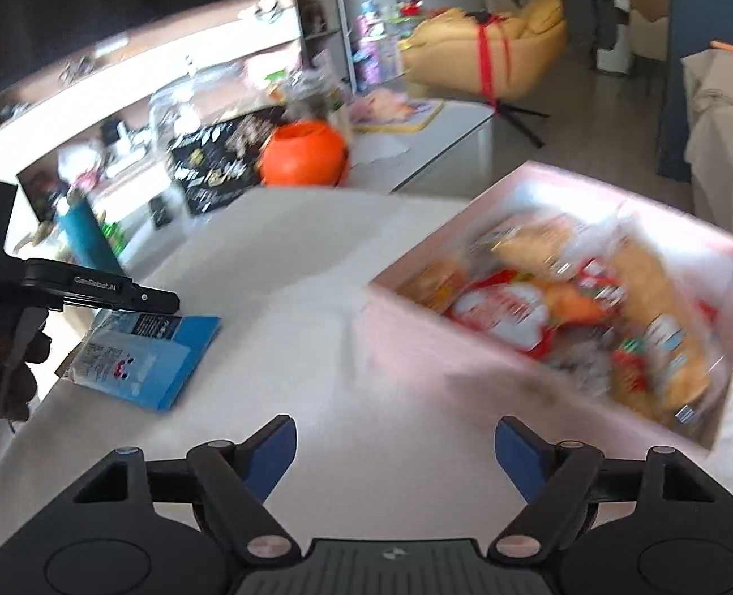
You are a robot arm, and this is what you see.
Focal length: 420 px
Query: Can you tell me whether point (556, 207) or point (323, 120) is closer to the camera? Tell me briefly.
Result: Point (556, 207), by the look of it.
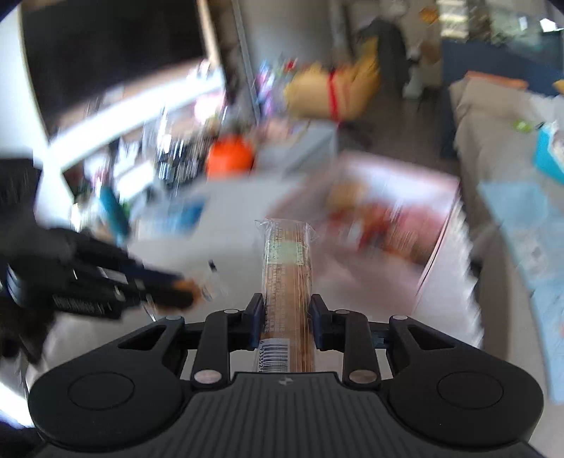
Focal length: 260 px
Query: Can you tell me whether point (81, 109) or point (356, 320) is closer to the camera? Tell me briefly.
Result: Point (356, 320), by the look of it.
